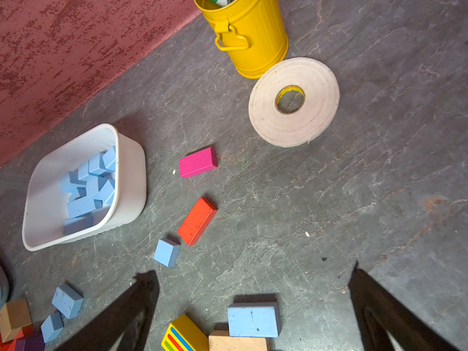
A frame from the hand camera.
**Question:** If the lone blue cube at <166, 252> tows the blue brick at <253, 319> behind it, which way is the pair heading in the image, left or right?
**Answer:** left

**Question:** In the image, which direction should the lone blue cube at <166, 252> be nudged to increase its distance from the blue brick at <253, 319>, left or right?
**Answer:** left

